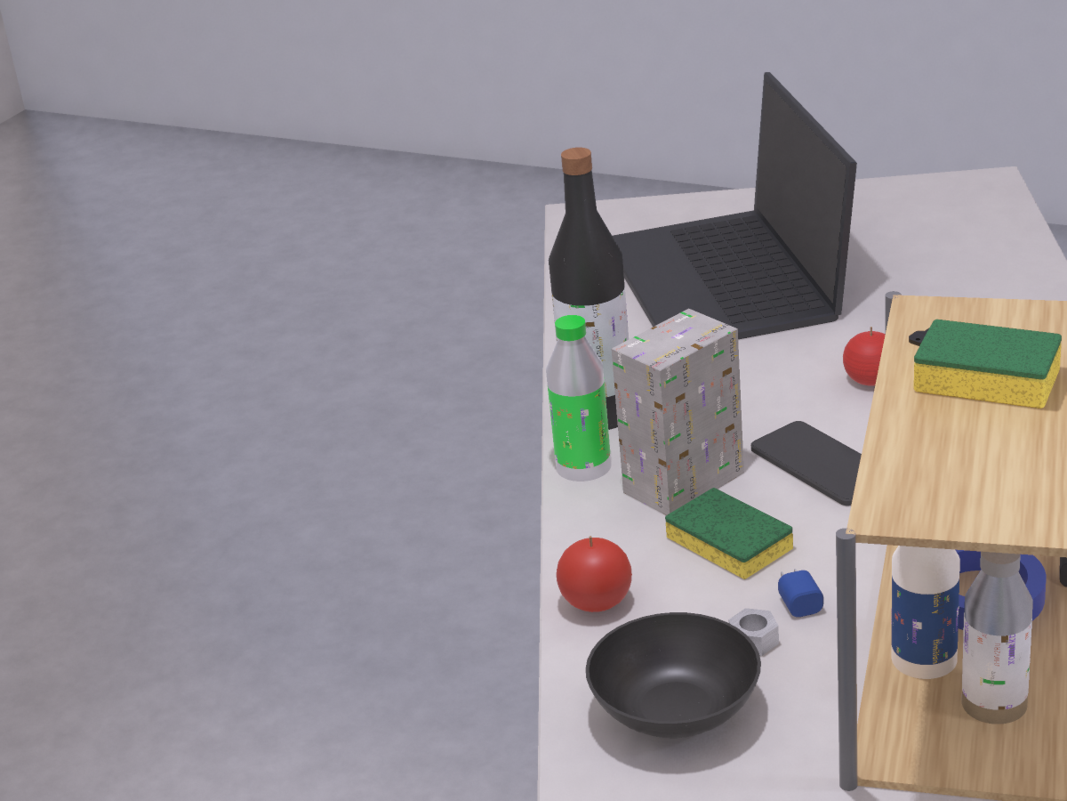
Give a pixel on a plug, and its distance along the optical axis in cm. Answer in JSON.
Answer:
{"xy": [800, 593], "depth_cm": 164.1}

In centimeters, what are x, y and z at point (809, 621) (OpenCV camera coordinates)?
(24.5, 19.6, 164.8)

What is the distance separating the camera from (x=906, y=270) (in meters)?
2.210

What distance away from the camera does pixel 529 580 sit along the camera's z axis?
335.5 centimetres

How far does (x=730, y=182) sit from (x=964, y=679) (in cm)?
332.6

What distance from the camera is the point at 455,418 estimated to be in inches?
152.52

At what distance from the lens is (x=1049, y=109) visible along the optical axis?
13.962 feet

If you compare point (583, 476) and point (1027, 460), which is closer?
point (1027, 460)

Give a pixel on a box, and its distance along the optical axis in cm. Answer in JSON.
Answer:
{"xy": [678, 410], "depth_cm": 176.2}

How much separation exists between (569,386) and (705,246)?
1.727ft

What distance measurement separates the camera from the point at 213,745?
9.984 feet

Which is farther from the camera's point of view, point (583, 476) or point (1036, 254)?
point (1036, 254)

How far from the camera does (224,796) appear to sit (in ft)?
9.627

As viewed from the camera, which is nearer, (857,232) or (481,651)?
(857,232)

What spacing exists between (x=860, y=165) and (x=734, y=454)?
2.836m

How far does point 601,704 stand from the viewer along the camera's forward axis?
59.69 inches

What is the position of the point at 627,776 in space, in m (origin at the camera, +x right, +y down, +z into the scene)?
(0.076, 0.303, 1.497)

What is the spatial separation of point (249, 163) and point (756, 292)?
3241mm

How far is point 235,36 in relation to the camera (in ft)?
17.125
